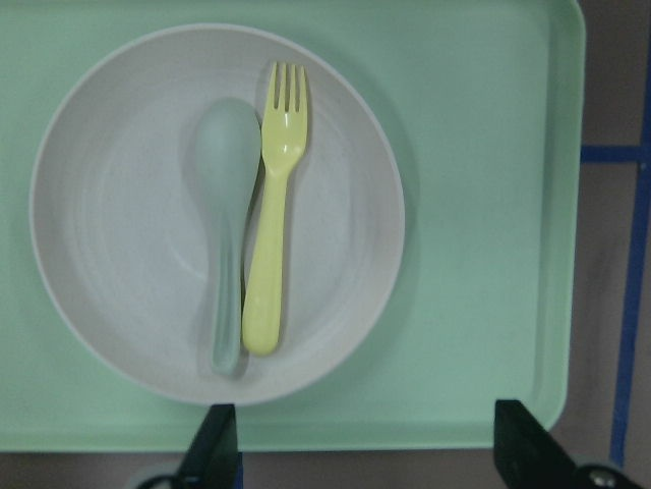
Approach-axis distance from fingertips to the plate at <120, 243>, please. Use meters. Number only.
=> 0.123
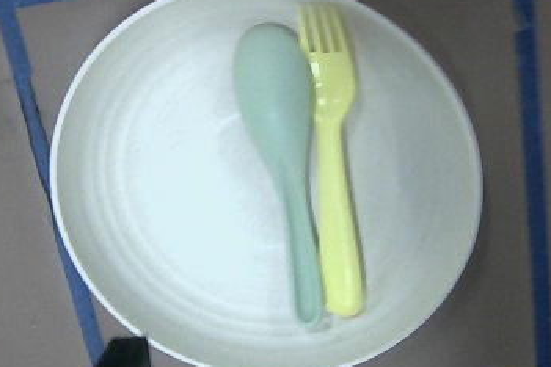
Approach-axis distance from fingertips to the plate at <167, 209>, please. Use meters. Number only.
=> 0.209
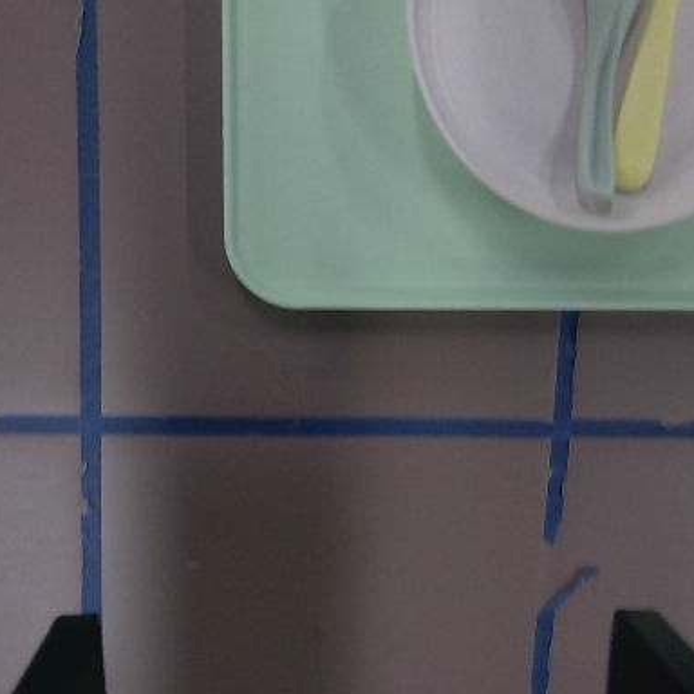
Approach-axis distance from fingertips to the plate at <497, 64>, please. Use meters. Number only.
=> 0.280
